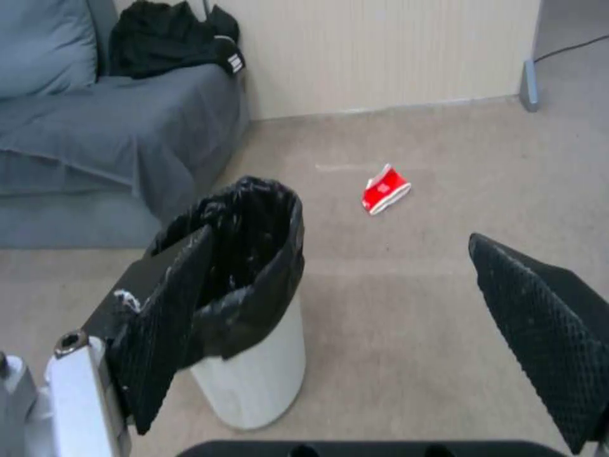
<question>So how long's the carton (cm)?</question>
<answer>Estimated 14.6 cm.</answer>
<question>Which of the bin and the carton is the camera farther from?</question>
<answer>The carton is further.</answer>
